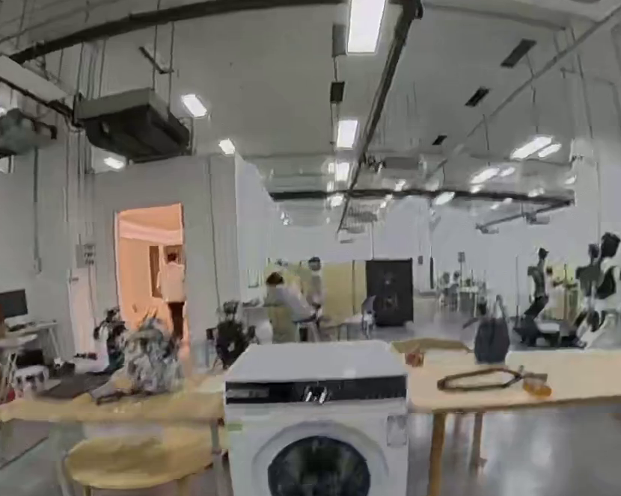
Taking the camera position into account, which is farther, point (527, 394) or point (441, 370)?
point (441, 370)

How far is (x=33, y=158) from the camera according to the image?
5708 millimetres

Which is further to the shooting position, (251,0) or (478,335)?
(251,0)

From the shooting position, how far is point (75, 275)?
18.951ft

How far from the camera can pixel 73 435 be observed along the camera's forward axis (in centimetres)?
299.7

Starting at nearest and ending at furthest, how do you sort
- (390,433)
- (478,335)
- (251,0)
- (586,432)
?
(390,433) < (478,335) < (586,432) < (251,0)

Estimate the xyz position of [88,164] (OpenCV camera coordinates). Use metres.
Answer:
(-3.484, -1.508, 6.279)

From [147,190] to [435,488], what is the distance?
621.8 centimetres

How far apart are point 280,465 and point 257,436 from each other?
5.50 inches

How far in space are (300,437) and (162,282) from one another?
5.686m

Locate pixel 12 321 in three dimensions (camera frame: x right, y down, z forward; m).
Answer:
(-4.010, 0.737, 4.791)

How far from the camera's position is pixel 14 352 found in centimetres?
398.3

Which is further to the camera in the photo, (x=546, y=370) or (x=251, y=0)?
(x=251, y=0)

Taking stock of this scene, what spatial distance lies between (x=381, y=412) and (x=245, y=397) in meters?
0.435

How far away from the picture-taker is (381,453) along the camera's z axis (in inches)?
49.08

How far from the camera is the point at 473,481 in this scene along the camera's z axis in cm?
208.8

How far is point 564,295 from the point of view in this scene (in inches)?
229.92

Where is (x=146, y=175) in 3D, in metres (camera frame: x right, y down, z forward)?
(-2.544, -1.234, 6.452)

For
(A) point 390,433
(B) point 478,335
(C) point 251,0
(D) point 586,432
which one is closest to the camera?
(A) point 390,433

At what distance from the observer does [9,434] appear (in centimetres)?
293.9

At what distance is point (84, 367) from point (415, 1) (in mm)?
4411

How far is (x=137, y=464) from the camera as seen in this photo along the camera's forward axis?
59.64 inches

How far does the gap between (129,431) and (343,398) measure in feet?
4.167
